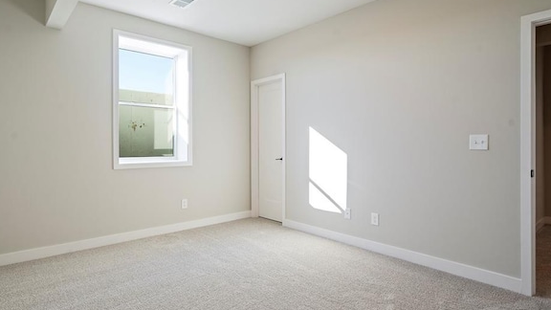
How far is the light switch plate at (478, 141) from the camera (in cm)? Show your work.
Edge pixels: (468, 141), (488, 141)
True size ≈ 17.4 cm
Apparent size = 488 - 468 = 20 px
Focal length ≈ 320 px
Distance from the camera = focal length * true size / apparent size = 320 * 17.4 / 20 = 278.4 cm
